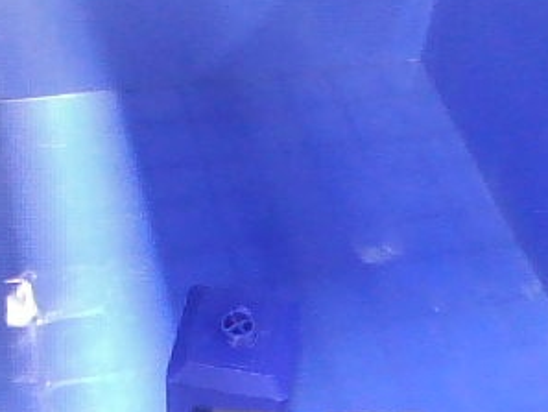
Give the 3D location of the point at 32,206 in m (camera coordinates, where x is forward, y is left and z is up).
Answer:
(0.478, 0.127, 0.000)

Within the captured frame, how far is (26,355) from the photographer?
41.2 centimetres

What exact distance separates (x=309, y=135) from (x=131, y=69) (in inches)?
4.32

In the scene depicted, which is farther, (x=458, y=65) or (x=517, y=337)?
(x=458, y=65)

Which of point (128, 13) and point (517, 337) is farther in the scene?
point (128, 13)

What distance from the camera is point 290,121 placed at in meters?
0.53

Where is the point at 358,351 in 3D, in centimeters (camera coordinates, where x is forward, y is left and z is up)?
(42.5, -4.0, -6.9)

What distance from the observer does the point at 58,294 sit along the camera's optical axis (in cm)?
43.8

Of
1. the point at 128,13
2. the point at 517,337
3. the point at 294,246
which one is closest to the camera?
the point at 517,337

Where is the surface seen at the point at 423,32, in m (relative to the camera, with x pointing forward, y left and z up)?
(0.555, -0.090, 0.104)

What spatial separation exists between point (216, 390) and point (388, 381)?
11.1 centimetres

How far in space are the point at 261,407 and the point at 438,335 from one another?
13.3 cm

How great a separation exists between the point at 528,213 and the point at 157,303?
0.632 feet

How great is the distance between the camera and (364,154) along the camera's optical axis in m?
0.52

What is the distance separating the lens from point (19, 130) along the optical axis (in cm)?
51.7

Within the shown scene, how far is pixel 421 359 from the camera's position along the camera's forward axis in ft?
1.39

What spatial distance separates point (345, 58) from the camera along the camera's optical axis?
1.835 feet

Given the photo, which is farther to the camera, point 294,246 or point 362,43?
point 362,43

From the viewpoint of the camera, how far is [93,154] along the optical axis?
507mm

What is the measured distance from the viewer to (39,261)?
1.482ft

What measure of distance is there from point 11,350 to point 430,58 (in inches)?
11.76

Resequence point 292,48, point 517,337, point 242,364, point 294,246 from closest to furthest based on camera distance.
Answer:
point 242,364 → point 517,337 → point 294,246 → point 292,48

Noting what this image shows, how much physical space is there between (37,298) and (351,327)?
152mm
